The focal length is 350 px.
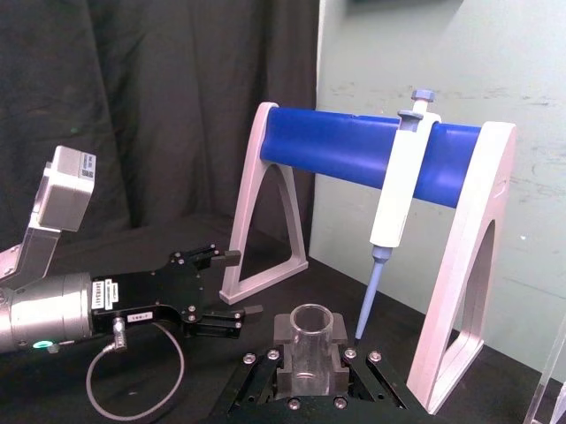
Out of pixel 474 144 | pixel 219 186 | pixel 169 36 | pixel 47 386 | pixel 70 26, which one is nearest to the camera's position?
pixel 474 144

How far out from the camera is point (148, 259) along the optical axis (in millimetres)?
636

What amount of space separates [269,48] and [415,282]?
0.653m

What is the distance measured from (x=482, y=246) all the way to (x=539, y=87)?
1.322 feet

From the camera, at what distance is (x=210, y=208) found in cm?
86.2

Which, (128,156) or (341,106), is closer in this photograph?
(128,156)

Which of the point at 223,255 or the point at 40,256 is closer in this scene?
the point at 40,256

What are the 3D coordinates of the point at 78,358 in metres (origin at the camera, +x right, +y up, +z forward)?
(-0.239, -0.171, 0.404)

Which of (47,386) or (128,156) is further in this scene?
(128,156)

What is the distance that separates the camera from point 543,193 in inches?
23.58

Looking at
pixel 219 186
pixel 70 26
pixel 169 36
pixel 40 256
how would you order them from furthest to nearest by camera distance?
1. pixel 219 186
2. pixel 169 36
3. pixel 70 26
4. pixel 40 256

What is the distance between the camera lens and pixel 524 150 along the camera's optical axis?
60.3 centimetres

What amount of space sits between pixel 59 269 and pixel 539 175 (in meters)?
0.846

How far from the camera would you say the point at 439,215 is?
0.752 meters

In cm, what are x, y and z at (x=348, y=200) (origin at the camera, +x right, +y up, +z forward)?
(17.6, 3.2, 93.2)

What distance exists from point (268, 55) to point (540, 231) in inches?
25.92

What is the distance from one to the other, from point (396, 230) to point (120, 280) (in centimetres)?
25.7

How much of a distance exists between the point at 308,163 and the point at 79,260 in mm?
478

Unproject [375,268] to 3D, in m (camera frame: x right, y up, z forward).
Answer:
(0.088, -0.053, 0.331)

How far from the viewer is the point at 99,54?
615mm

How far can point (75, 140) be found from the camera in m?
0.624

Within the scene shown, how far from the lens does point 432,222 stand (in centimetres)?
76.8

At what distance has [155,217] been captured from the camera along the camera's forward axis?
79.4 centimetres
